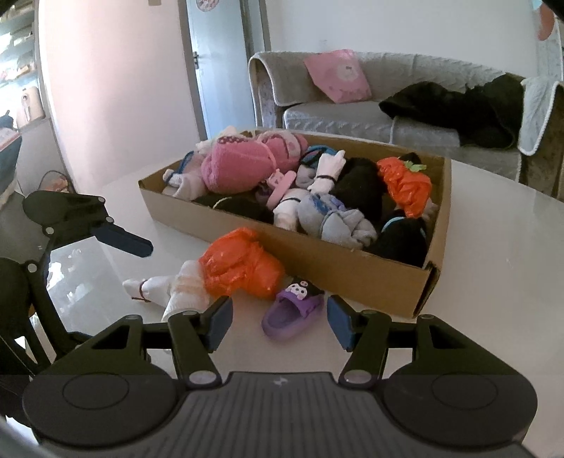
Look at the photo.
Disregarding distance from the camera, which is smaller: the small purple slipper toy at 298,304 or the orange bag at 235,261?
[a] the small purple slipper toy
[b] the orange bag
a
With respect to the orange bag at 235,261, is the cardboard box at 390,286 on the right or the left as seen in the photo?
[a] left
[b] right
b
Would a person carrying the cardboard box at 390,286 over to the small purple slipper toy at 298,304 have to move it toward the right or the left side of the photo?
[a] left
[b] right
a
